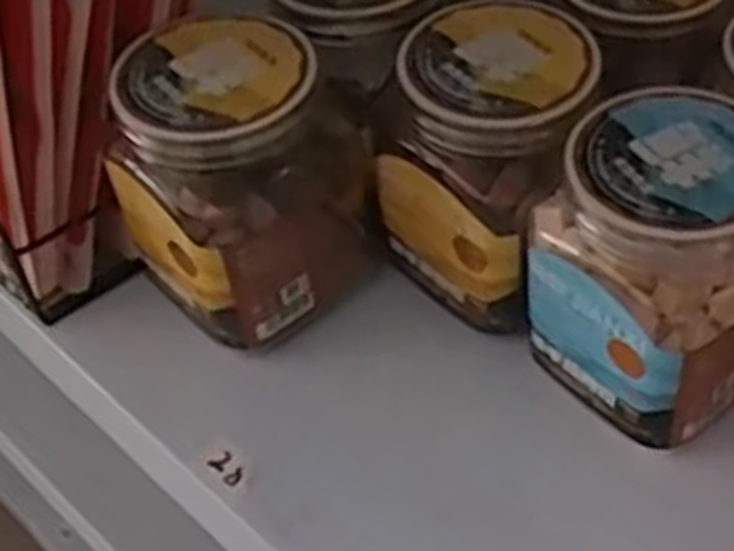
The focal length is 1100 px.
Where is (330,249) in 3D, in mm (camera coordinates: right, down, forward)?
(-16, -12, 506)

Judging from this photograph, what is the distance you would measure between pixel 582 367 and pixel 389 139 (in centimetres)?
13.3

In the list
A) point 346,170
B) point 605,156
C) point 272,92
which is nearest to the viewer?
point 605,156

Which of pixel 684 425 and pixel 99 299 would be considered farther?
pixel 99 299

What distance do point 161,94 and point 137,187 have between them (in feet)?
0.179

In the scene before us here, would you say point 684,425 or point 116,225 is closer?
point 684,425

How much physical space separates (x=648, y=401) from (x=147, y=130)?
8.78 inches

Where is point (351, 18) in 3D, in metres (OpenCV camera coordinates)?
(-0.006, -0.110, 0.478)

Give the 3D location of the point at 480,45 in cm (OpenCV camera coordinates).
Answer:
(4.7, -9.4, 45.0)

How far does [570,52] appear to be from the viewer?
44.1cm

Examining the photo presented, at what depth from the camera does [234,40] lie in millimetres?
466

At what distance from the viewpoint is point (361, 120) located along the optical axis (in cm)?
48.3

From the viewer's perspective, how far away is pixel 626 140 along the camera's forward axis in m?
0.403

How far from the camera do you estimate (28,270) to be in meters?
0.509

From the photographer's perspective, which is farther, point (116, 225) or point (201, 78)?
point (116, 225)

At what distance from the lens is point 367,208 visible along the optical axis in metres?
0.505

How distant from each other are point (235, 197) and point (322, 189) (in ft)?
0.164

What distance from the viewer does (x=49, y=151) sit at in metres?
0.493

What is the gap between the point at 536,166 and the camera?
0.450 metres

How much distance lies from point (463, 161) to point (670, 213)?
0.100 metres

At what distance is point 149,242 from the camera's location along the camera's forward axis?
0.491m

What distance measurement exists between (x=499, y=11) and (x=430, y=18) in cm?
2.9

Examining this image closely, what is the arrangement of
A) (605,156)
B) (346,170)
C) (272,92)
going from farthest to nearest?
(346,170) > (272,92) > (605,156)
